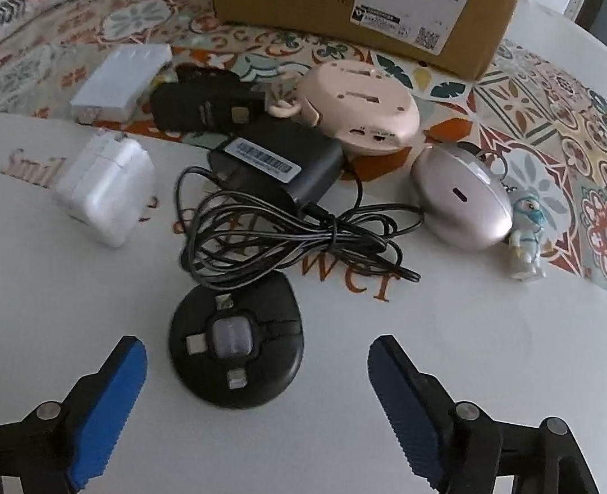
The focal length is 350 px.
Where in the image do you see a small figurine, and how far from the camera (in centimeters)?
[527,244], 16.0 centimeters

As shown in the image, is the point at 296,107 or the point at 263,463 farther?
the point at 296,107

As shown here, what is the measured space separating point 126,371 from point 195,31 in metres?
0.283

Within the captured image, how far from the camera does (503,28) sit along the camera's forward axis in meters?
0.183

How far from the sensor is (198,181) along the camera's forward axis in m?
0.182

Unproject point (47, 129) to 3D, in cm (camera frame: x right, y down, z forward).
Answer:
(-18.8, -9.0, 19.6)

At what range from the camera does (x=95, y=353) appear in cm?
13.9

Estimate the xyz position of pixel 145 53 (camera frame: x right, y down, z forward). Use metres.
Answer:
(-0.114, -0.146, 0.210)

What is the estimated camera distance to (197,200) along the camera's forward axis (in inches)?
6.98

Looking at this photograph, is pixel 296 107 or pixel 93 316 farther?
pixel 296 107

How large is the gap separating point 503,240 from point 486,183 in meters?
0.037

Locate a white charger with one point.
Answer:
(109, 194)

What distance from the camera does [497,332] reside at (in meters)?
0.159

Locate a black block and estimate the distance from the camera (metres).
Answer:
(204, 107), 0.180 metres

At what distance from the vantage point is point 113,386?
0.250ft

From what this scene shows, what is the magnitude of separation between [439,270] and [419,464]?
0.380 feet

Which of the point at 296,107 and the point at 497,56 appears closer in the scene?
the point at 296,107

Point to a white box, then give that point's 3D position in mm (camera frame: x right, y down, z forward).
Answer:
[120, 81], at (-123, -116, 195)

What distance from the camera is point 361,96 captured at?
170 millimetres

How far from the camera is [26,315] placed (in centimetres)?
14.1

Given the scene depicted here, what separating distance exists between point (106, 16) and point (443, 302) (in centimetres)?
40.9

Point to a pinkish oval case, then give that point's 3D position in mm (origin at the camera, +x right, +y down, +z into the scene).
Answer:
[462,199], at (79, -23, 157)
